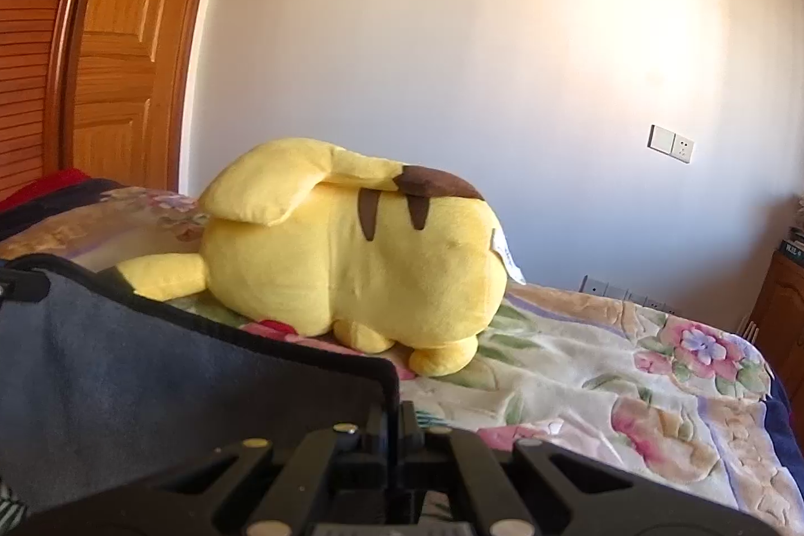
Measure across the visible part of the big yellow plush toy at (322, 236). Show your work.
Real size ≈ 21.3 cm
Opposite edges: (296, 331), (347, 150)
Size in the image = √((347 − 296)² + (331 − 150)²) = 188 px
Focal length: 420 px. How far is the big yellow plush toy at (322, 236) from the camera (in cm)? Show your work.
Depth = focal length × real size ÷ size in the image = 420 × 21.3 ÷ 188 = 47.6 cm
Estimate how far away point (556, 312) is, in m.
0.628
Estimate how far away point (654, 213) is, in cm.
117.8
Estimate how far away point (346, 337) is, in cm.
46.3
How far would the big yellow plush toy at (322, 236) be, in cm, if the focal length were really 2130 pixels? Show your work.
Depth = focal length × real size ÷ size in the image = 2130 × 21.3 ÷ 188 = 241.3 cm
